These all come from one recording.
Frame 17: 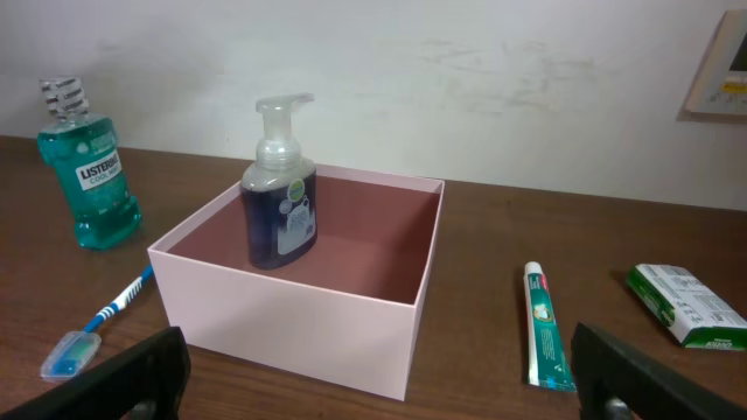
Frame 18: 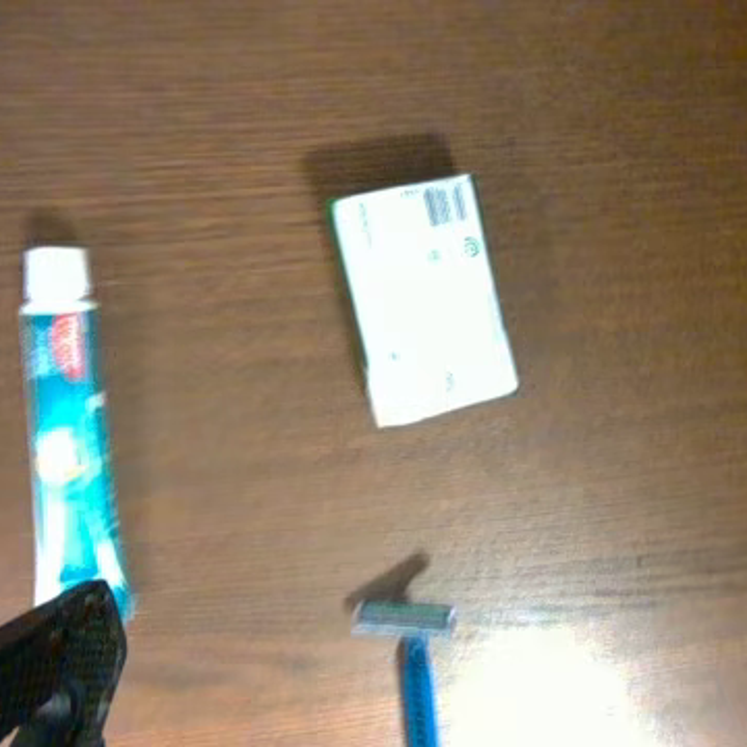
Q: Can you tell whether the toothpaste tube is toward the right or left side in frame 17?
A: right
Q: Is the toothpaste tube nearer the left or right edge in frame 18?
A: left
